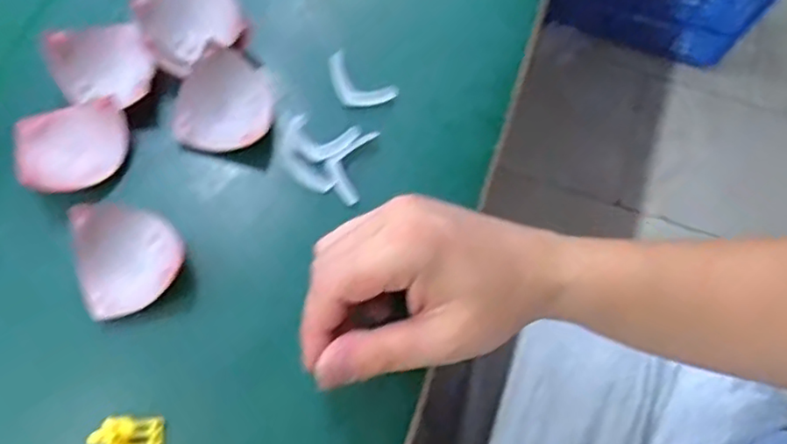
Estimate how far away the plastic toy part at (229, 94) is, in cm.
38.0
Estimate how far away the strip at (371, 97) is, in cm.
39.9
